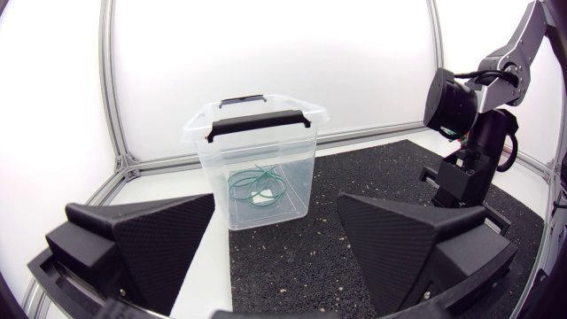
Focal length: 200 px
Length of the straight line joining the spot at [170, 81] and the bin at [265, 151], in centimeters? about 45.6 centimetres
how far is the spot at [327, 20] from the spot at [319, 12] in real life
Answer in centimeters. about 3.8 centimetres
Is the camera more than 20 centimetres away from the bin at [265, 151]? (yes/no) yes
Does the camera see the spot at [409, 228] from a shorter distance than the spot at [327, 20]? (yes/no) yes
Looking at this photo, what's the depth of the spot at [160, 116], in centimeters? about 55.4 centimetres
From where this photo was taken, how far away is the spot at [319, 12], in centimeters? about 54.6 centimetres
